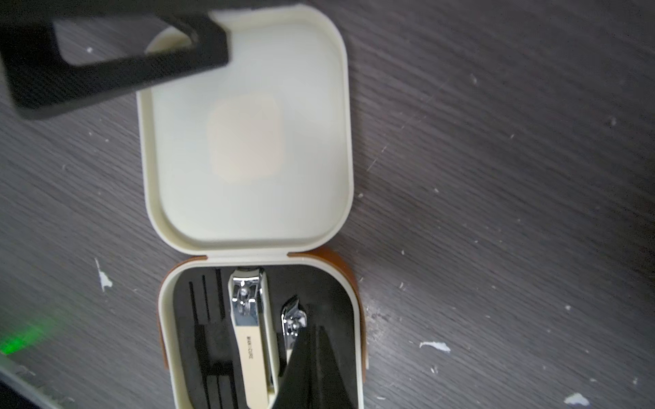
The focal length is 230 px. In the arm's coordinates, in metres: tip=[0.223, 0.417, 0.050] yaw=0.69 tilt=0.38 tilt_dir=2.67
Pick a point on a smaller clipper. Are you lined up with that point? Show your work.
Smaller clipper: pixel (292, 319)
Spot straight below the gripper: (329, 300)
Gap right in the image ≈ -0.020 m
Gap up in the image ≈ -0.010 m
Image right, in the arm's axes = (cos(yaw), sin(yaw)) = (cos(0.69), sin(0.69)) = (0.771, 0.637)
Image up, in the arm's axes = (-sin(yaw), cos(yaw)) = (-0.637, 0.771)
Move = gap right * image right + gap up * image up = -0.020 * (0.771, 0.637) + (-0.010) * (-0.637, 0.771) = (-0.009, -0.020) m
Goal = tip + move = (0.223, 0.417) + (-0.009, -0.020) = (0.214, 0.397) m
Length of the move = sqrt((-0.009)^2 + (-0.020)^2) = 0.022 m
Lined up (within 0.02 m)? 0.022 >= 0.02, so no
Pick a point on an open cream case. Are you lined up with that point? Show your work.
Open cream case: pixel (304, 106)
Spot straight below the gripper: (329, 300)
Gap right in the image ≈ -0.014 m
Gap up in the image ≈ 0.093 m
Image right, in the arm's axes = (cos(yaw), sin(yaw)) = (cos(0.69), sin(0.69)) = (0.771, 0.637)
Image up, in the arm's axes = (-sin(yaw), cos(yaw)) = (-0.637, 0.771)
Move = gap right * image right + gap up * image up = -0.014 * (0.771, 0.637) + 0.093 * (-0.637, 0.771) = (-0.070, 0.063) m
Goal = tip + move = (0.223, 0.417) + (-0.070, 0.063) = (0.153, 0.480) m
Length of the move = sqrt((-0.070)^2 + 0.063^2) = 0.094 m
Lined up (within 0.02 m)? 0.094 >= 0.02, so no
